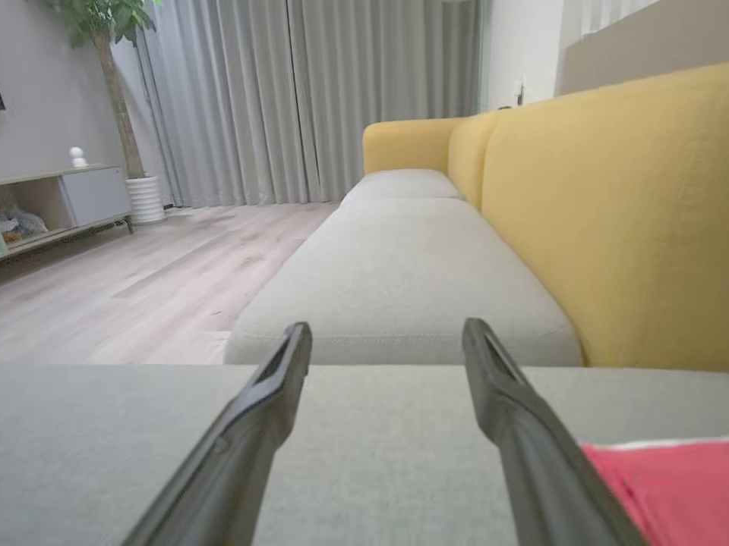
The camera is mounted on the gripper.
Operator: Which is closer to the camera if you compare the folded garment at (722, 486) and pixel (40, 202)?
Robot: folded garment at (722, 486)
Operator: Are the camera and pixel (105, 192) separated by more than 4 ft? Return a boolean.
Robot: True
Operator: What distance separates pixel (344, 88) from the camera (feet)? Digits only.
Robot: 11
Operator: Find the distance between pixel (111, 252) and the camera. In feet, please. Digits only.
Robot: 8
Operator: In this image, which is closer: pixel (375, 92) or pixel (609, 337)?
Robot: pixel (609, 337)
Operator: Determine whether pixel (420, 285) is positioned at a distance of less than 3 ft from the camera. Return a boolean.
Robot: True
